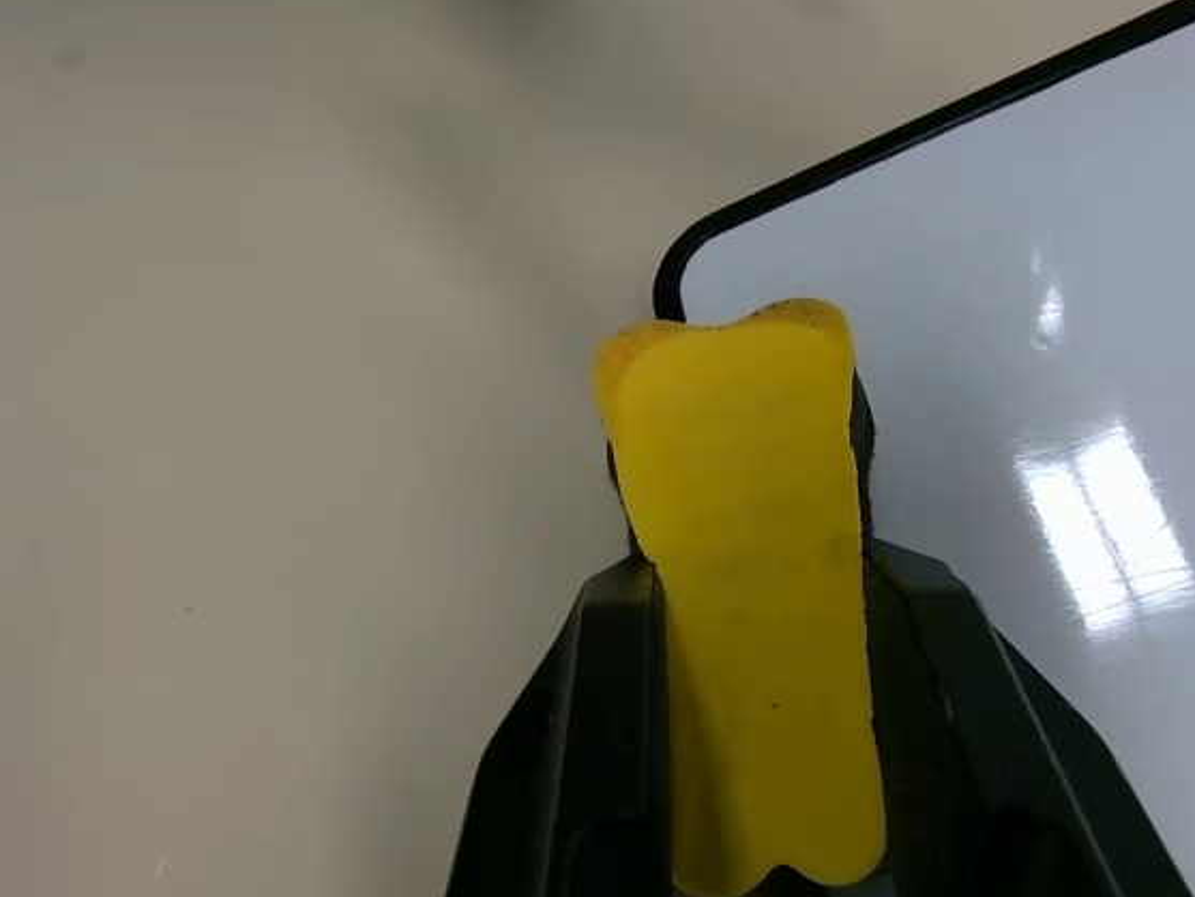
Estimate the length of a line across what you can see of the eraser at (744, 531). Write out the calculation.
True size ≈ 6.0 cm
Opposite edges: (719, 324), (786, 865)
Apparent size = sqrt((786 - 719)^2 + (865 - 324)^2) = 545 px
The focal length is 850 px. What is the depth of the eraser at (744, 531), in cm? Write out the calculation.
Depth = focal length * true size / apparent size = 850 * 6.0 / 545 = 9.4 cm
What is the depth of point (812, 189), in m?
0.12
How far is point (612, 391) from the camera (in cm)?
10.0
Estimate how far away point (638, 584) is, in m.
0.09
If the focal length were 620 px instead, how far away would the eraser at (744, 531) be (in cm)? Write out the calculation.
Depth = focal length * true size / apparent size = 620 * 6.0 / 545 = 6.8 cm
